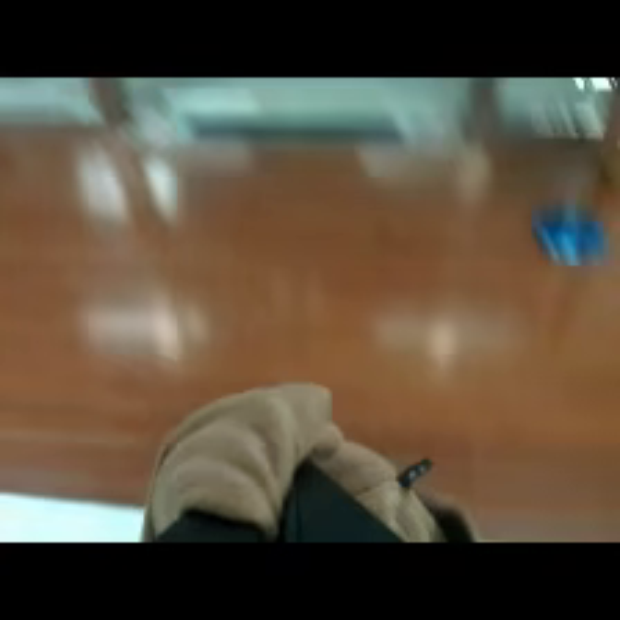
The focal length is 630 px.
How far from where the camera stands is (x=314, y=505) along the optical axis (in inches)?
6.04
